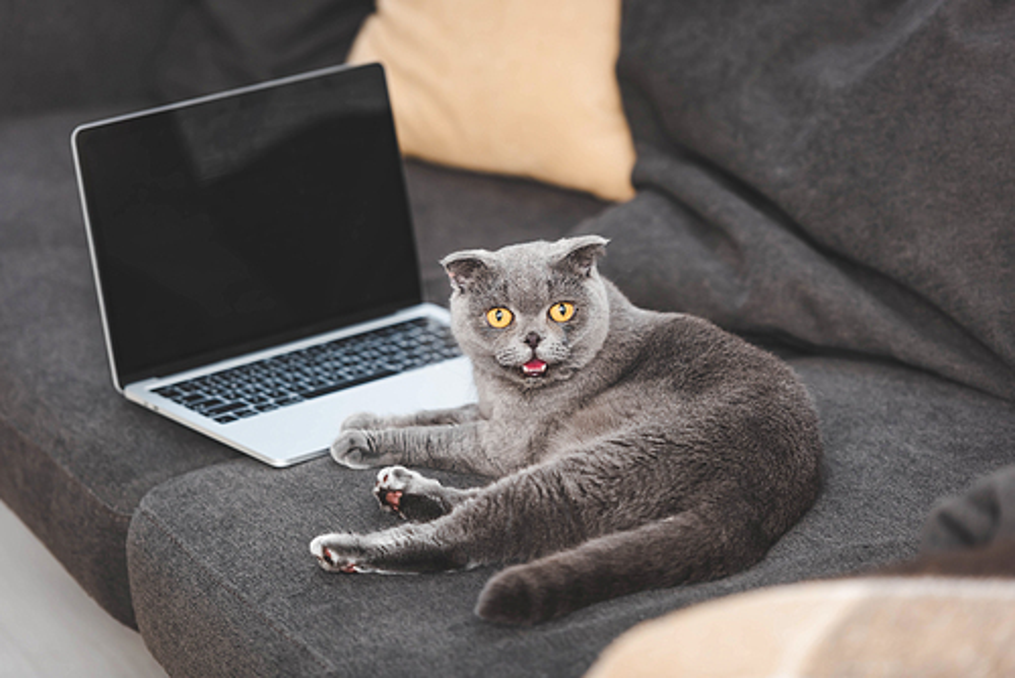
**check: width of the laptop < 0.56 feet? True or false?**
False

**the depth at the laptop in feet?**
4.2 feet

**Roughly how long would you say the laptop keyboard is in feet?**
0.8 feet

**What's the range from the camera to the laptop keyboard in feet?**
4.1 feet

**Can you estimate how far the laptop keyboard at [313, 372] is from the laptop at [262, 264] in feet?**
0.4 feet

